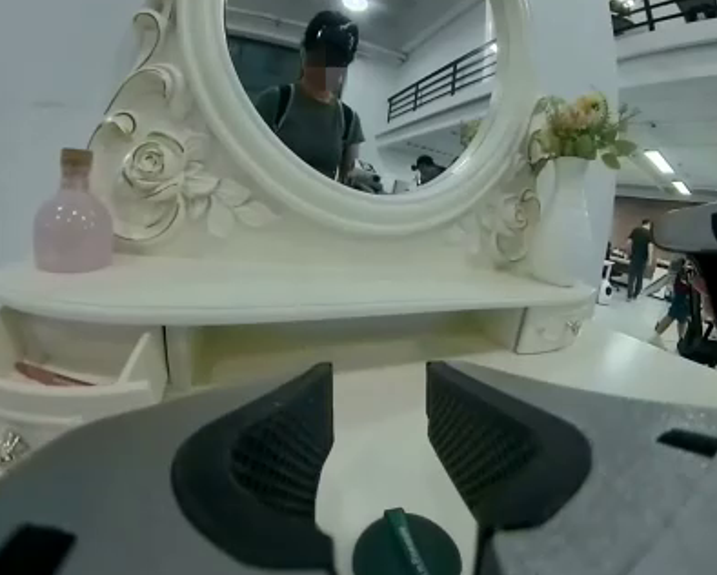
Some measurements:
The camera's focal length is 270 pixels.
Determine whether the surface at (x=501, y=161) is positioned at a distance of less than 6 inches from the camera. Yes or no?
No
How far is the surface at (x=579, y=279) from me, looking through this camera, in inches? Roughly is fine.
Roughly 14 inches.
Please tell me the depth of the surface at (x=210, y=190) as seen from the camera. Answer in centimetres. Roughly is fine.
26 centimetres from the camera.
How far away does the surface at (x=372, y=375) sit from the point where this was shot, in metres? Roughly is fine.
Estimated at 0.29 metres.
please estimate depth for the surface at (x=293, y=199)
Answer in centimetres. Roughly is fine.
28 centimetres or so.
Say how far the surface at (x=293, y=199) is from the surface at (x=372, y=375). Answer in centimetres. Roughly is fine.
Approximately 21 centimetres.
